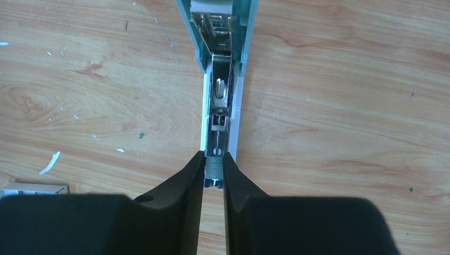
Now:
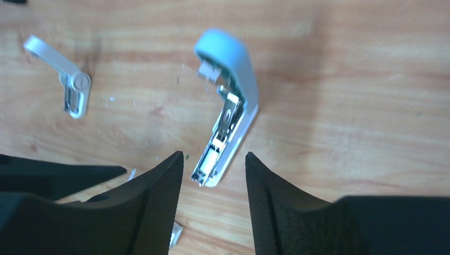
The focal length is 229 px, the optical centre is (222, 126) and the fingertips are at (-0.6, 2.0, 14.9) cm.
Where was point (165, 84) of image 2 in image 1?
[104, 30]
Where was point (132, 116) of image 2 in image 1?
[46, 74]
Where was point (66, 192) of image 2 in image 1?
out of view
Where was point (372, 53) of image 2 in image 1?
[382, 21]
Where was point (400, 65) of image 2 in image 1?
[407, 40]
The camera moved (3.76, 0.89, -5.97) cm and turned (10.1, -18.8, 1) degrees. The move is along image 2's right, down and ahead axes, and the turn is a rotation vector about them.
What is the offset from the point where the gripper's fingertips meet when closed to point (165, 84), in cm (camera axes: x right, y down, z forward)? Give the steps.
In image 1: (104, 30)
Lens distortion: small
Corrected for the turn = (104, 30) rotated by (-10.1, 18.8, -1) degrees = (190, 83)
Parallax in x = 190 - 165 = 25 px
Pixels from centre = 190 - 222 = -32 px
Depth = (focal length × move right - pixels from centre × move ahead) / parallax = (229 × 3.76 - (-32) × (-5.97)) / 25 = (861.04 - 191.04) / 25 = 670 / 25 = 26.8 cm
Right of the camera = (x - centre x) × depth / focal length = (165 - 222) × 26.8 / 229 = -6.7 cm
Down from the camera = (y - centre y) × depth / focal length = (84 - 126) × 26.8 / 229 = -4.9 cm
From the fingertips = (right, down, depth) - fingertips = (-6.7, -4.9, 26.8) - (-0.6, 2.0, 14.9) = (-6.1, -6.9, 11.9) cm
Would the fingertips close on that exact spot? no
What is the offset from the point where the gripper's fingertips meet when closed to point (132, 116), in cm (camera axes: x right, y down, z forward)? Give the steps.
In image 1: (46, 74)
Lens distortion: small
Corrected for the turn = (46, 74) rotated by (-10.1, 18.8, -1) degrees = (146, 122)
Parallax in x = 146 - 132 = 14 px
Pixels from centre = 146 - 222 = -76 px
Depth = (focal length × move right - pixels from centre × move ahead) / parallax = (229 × 3.76 - (-76) × (-5.97)) / 14 = (861.04 - 453.72) / 14 = 407.32 / 14 = 29.1 cm
Right of the camera ≈ -11.6 cm
Down from the camera ≈ -1.2 cm
From the fingertips = (right, down, depth) - fingertips = (-11.6, -1.2, 29.1) - (-0.6, 2.0, 14.9) = (-11.0, -3.2, 14.2) cm
Would the fingertips close on that exact spot? no
